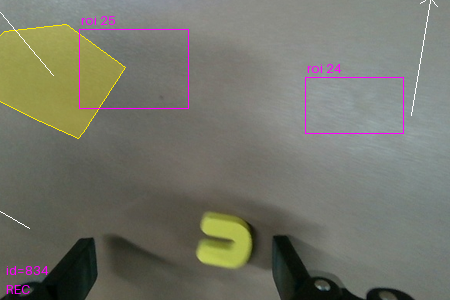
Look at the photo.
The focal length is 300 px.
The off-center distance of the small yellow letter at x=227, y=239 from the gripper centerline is 2.2 cm to the right.
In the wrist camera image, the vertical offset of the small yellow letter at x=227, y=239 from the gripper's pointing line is 0.9 cm up.
